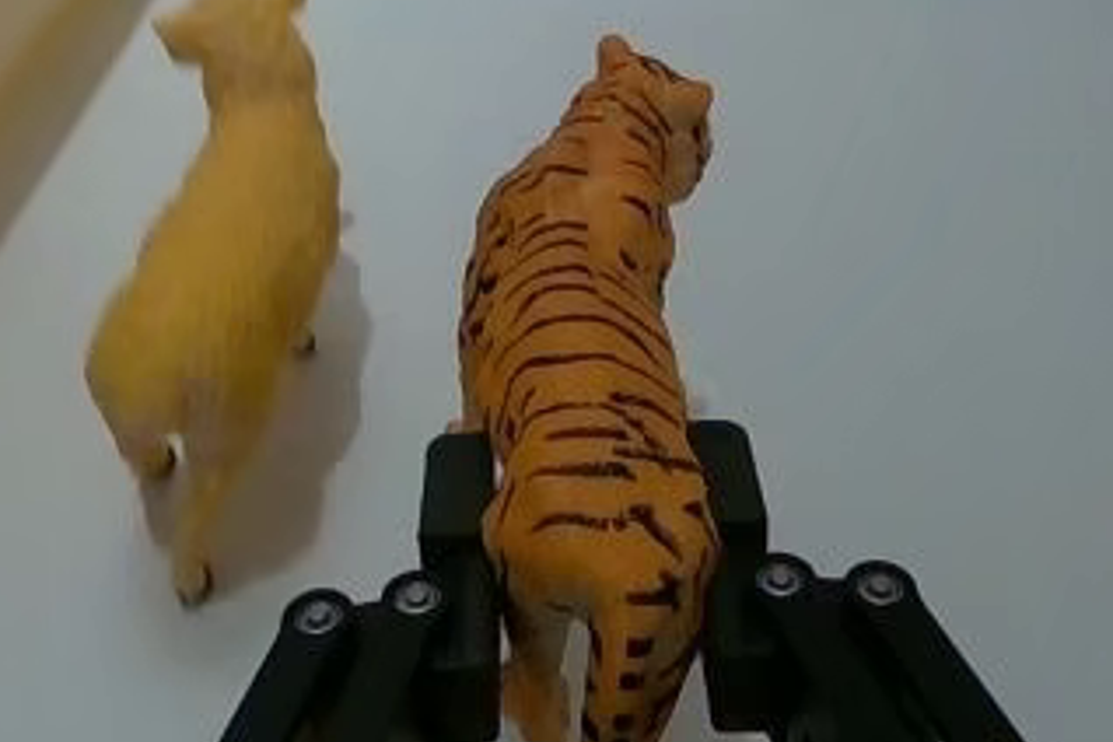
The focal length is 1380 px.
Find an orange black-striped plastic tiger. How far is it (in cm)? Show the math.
Position in the image: (593, 267)
Opposite edges: (464, 399), (684, 395)
Apparent size = √((684 − 464)² + (399 − 395)²) = 220 px
Physical size ≈ 2.6 cm
Depth = focal length × physical size / apparent size = 1380 × 2.6 / 220 = 16.3 cm
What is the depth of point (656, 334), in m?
0.166
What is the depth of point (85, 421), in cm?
24.0
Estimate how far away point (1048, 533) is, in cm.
24.0
